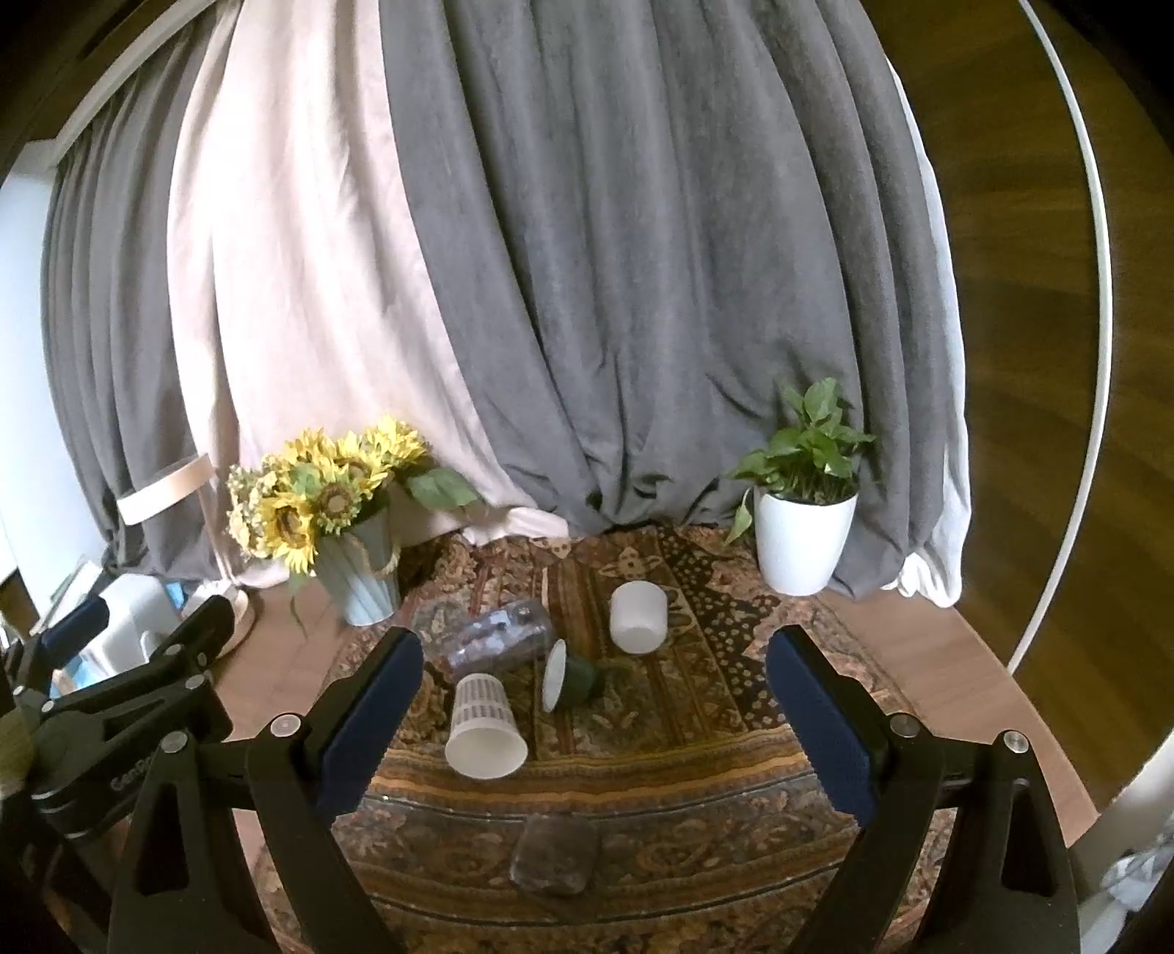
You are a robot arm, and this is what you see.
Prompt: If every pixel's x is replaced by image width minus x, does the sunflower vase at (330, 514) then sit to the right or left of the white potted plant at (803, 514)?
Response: Right.

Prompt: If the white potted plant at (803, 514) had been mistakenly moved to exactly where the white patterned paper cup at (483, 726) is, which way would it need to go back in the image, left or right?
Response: Right.

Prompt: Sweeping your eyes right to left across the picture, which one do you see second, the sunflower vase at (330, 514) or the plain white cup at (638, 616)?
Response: The sunflower vase.

